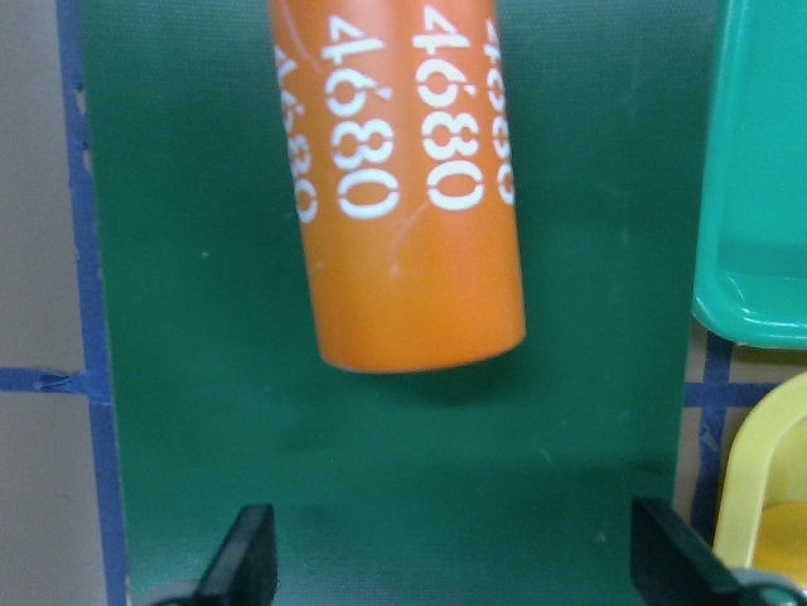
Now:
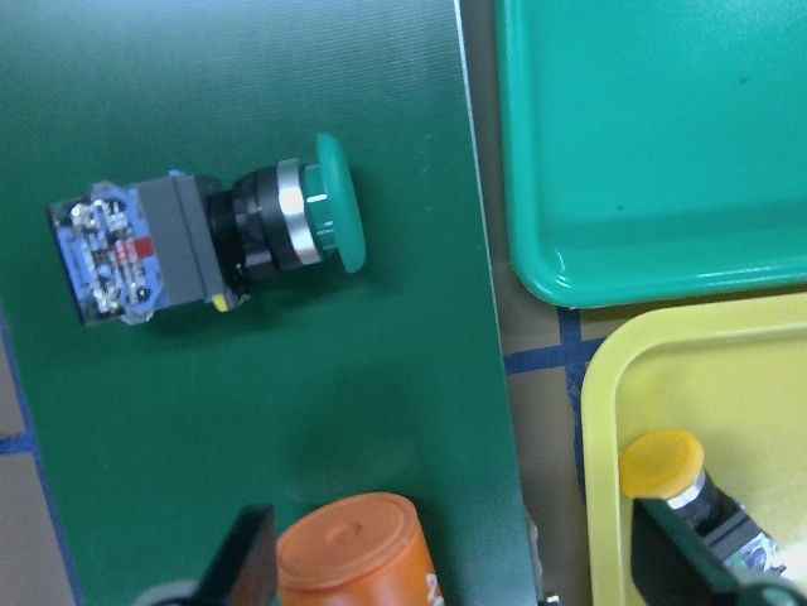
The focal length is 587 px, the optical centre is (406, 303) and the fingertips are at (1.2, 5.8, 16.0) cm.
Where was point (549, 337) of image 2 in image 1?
[692, 372]
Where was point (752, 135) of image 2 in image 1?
out of view
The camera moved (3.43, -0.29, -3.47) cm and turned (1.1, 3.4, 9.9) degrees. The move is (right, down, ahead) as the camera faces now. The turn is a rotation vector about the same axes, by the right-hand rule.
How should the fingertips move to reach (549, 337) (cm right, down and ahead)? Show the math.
Same point in image 1: (692, 372)
Lens distortion: small
Corrected for the turn = (692, 372) rotated by (-1.1, -3.4, -9.9) degrees = (659, 335)
Parallax in x = 659 − 549 = 110 px
Pixels from centre = 659 − 406 = 253 px
Depth = (focal length × move right − pixels from centre × move ahead) / parallax = (587 × 3.43 − 253 × (-3.47)) / 110 = (2013.41 − (-877.91)) / 110 = 2891.32 / 110 = 26.3 cm
Right of the camera = (x − centre x) × depth / focal length = (549 − 406) × 26.3 / 587 = 6.4 cm
Down from the camera = (y − centre y) × depth / focal length = (337 − 303) × 26.3 / 587 = 1.5 cm
Offset = (right, down, depth) − fingertips = (6.4, 1.5, 26.3) − (1.2, 5.8, 16.0) = (5.2, -4.3, 10.3) cm
If I closed now, would that point be between the fingertips? no
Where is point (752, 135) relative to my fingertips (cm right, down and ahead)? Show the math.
Same point in image 1: out of view, so can't triangulate
Depth by eye ≈ 25.3 cm
Right of the camera = (x − centre x) × depth / focal length = (752 − 406) × 25.3 / 587 = 14.9 cm
Down from the camera = (y − centre y) × depth / focal length = (135 − 303) × 25.3 / 587 = -7.2 cm
Offset = (right, down, depth) − fingertips = (14.9, -7.2, 25.3) − (1.2, 5.8, 16.0) = (13.7, -13.0, 9.3) cm
If I closed now, would that point be between the fingertips? no
